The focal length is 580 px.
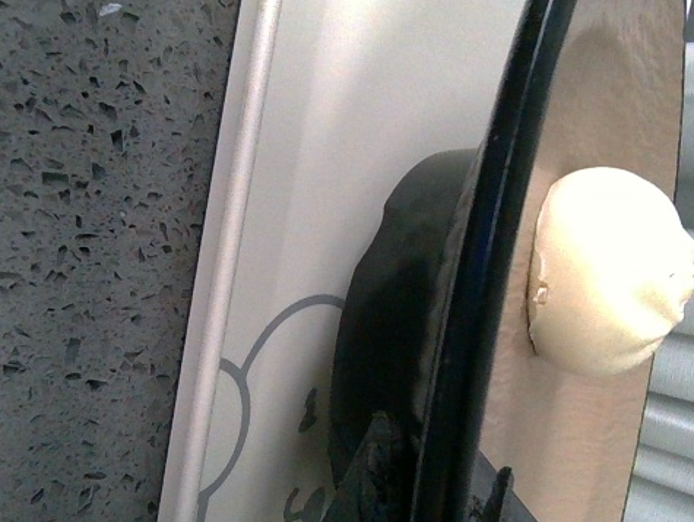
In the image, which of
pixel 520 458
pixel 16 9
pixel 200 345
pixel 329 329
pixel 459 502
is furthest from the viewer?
pixel 520 458

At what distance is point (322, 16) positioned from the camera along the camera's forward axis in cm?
12.6

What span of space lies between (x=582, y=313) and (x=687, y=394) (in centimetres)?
23.7

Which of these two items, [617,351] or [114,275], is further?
[617,351]

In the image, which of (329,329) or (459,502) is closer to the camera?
(459,502)

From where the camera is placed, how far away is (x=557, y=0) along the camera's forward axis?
0.07 meters

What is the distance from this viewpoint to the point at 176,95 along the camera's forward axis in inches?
4.17

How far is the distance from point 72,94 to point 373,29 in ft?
0.24

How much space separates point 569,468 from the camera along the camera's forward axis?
20.2cm

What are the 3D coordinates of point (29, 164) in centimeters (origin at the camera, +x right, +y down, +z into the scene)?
(-4.8, -1.4, 8.8)

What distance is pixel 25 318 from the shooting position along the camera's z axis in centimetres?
9.0

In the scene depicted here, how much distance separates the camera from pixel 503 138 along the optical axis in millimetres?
63

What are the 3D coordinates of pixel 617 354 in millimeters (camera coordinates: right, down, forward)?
(68, 24, 144)

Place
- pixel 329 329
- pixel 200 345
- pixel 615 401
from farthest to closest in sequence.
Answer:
1. pixel 615 401
2. pixel 329 329
3. pixel 200 345

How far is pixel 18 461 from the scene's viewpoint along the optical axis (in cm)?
9.2

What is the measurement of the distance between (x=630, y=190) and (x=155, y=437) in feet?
0.41

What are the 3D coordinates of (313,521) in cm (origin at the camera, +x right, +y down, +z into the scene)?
(-0.9, 6.9, 15.0)

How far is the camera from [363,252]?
0.474 ft

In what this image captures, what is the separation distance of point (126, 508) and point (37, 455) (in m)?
0.02

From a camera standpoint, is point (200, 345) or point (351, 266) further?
point (351, 266)

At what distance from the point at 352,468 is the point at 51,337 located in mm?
53

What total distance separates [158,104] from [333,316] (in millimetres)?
63

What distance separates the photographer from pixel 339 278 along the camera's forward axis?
0.462 feet
